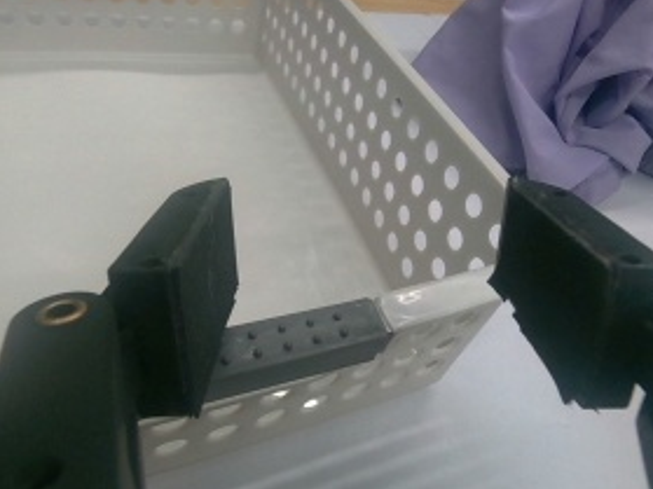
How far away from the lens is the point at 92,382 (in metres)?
0.062

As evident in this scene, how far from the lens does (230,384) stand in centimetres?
9.8

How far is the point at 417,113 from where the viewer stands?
19.4 cm

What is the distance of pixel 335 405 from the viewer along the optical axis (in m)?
0.175

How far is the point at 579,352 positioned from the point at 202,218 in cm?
6.8

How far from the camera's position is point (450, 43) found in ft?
1.113

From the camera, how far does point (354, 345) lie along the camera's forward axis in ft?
0.357

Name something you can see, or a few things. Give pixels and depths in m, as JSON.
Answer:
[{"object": "shirt", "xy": [593, 76], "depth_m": 0.280}]

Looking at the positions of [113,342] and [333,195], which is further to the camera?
[333,195]

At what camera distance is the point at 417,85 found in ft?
0.640

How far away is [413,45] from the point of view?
1.419 feet

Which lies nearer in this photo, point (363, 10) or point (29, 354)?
point (29, 354)

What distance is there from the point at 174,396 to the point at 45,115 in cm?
24.8

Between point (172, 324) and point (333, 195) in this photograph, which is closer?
point (172, 324)

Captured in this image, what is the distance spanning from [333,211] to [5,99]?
18.6 cm

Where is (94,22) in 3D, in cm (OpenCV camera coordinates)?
(-13.9, -13.4, 31.0)

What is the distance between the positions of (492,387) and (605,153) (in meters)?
0.178

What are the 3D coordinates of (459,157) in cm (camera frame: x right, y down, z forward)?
(4.6, -3.0, 17.5)
